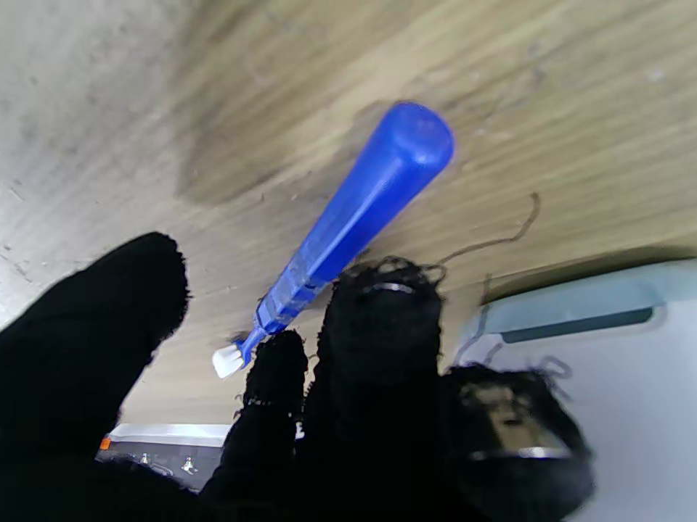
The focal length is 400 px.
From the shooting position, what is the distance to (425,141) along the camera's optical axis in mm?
74

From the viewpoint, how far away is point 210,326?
7.64 inches

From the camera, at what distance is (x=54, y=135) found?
83mm

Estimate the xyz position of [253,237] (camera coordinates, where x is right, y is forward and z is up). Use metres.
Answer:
(-0.029, 0.117, 0.007)

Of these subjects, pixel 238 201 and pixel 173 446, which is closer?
pixel 238 201

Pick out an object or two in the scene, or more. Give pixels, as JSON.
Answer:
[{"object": "toothbrush", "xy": [362, 209]}]

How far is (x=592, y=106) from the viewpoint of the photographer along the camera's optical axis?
7.3 cm

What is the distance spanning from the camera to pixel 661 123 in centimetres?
7.6

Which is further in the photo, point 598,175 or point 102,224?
point 102,224

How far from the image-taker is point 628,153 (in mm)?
82

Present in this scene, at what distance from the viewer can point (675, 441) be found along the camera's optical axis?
91 millimetres

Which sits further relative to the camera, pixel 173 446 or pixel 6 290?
pixel 173 446

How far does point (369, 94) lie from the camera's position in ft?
0.24

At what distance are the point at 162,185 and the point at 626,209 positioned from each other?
11.0 centimetres

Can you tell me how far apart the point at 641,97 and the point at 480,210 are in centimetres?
3.6

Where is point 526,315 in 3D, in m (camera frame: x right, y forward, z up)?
(0.053, 0.124, -0.016)

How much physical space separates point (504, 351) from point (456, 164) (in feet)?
0.21
